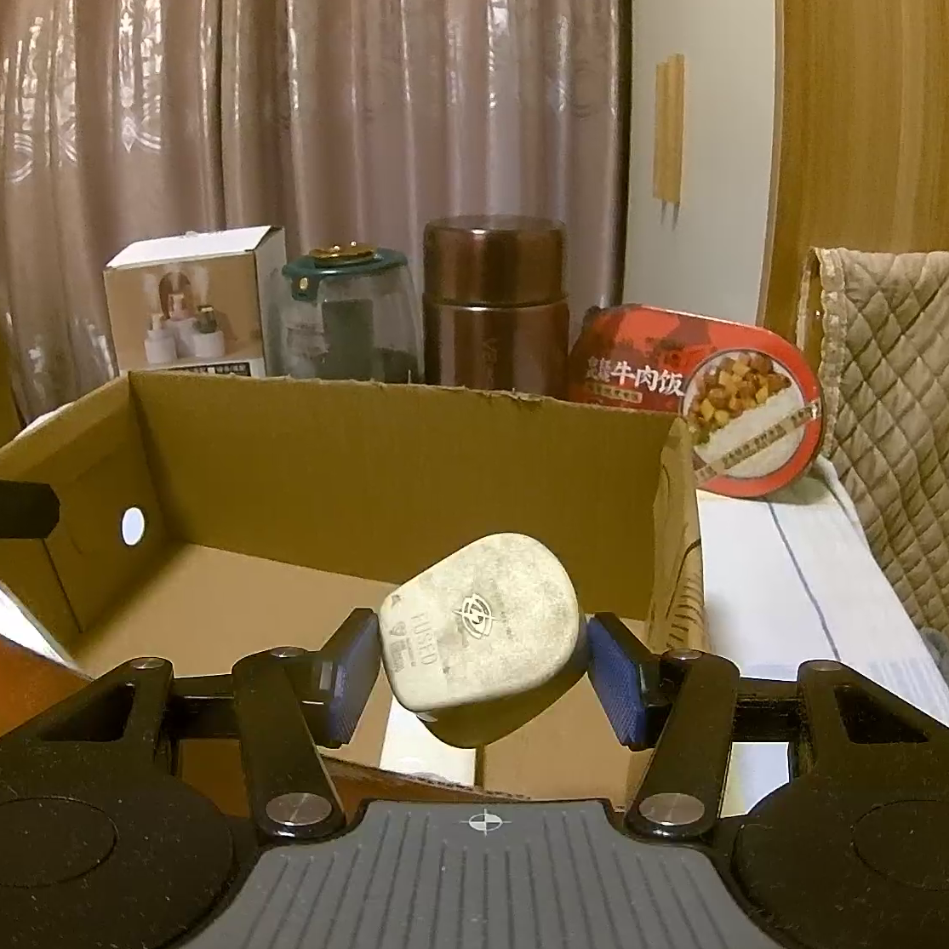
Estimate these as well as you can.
the cream-coloured fused plug est. width:
4.4 centimeters
farther target (the cardboard box located at [284, 500], the cream-coloured fused plug):
the cardboard box
